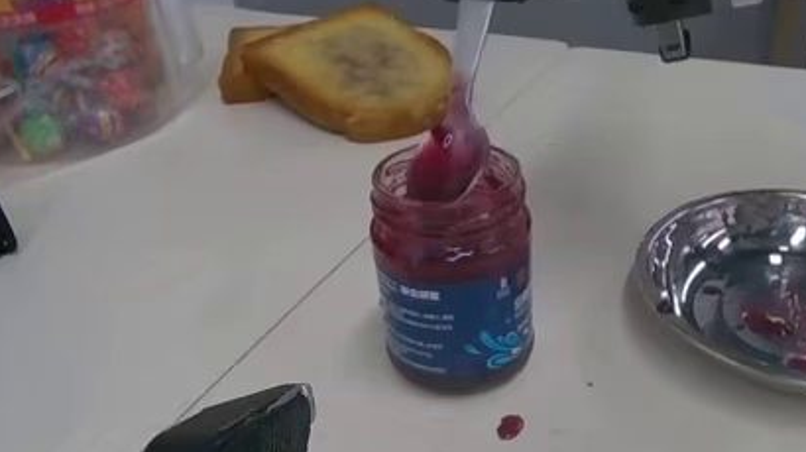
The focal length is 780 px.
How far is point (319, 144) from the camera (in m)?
0.492
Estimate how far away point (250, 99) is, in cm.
55.3
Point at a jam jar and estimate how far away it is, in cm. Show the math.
Position in the image: (453, 260)
Edges: (379, 270), (530, 267)
Apparent span = √((530 − 379)² + (270 − 267)²) = 151 px
Physical span ≈ 5.3 cm
Depth = focal length × physical span / apparent span = 780 × 5.3 / 151 = 27.4 cm
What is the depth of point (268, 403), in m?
0.085
